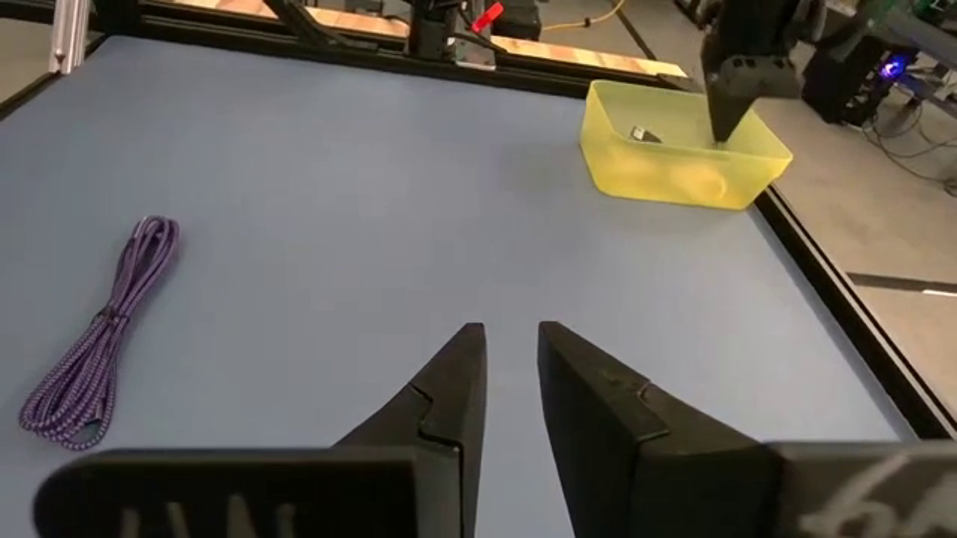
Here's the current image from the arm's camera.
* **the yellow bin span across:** 193 millimeters
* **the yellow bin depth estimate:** 453 millimeters
